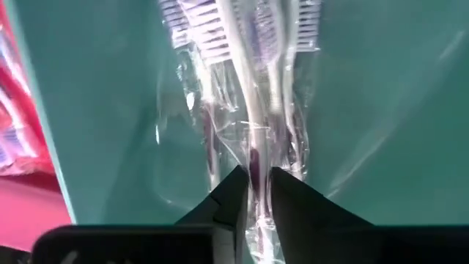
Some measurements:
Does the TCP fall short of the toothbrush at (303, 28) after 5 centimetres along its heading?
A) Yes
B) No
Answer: B
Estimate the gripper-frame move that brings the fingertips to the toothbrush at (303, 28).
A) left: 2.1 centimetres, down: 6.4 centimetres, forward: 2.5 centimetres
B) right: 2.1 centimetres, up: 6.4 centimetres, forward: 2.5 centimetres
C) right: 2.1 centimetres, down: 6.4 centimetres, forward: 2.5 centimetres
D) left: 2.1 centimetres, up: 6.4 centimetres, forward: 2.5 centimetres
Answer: B
